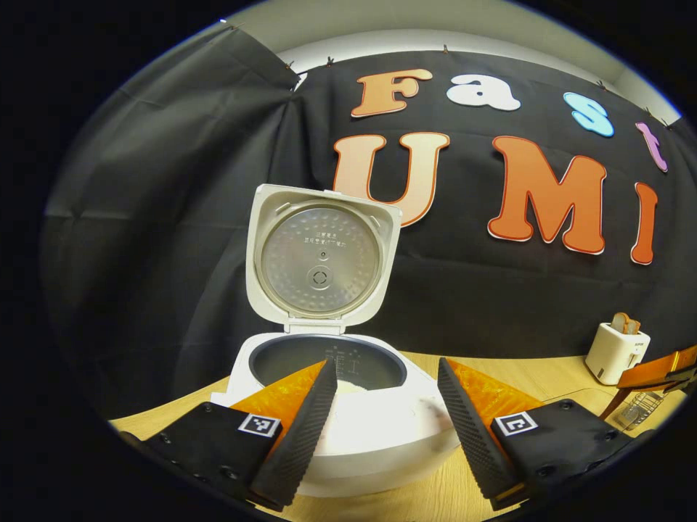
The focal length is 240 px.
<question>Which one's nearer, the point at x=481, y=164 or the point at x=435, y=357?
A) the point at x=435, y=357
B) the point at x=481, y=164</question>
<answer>B</answer>
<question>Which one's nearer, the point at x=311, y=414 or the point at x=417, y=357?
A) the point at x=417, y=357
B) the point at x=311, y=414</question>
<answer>B</answer>
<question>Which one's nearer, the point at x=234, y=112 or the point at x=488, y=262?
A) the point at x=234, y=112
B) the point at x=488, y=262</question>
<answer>B</answer>
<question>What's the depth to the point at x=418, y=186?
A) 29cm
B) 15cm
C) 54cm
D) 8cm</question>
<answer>C</answer>
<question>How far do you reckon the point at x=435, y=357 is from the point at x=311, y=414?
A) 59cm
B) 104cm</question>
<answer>A</answer>
